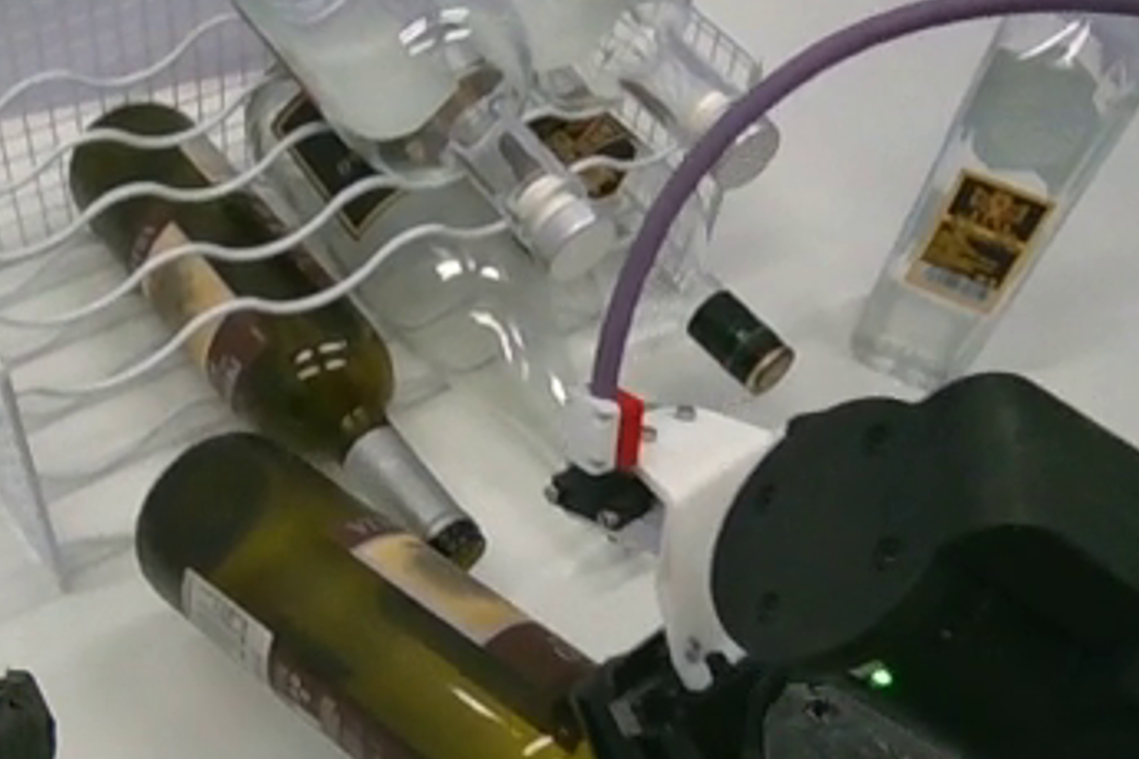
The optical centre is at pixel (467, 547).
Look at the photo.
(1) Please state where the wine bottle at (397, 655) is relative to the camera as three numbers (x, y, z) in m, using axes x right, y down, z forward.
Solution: (-0.023, 0.035, 0.421)
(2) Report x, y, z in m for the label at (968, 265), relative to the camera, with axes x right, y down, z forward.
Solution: (0.240, -0.134, 0.615)
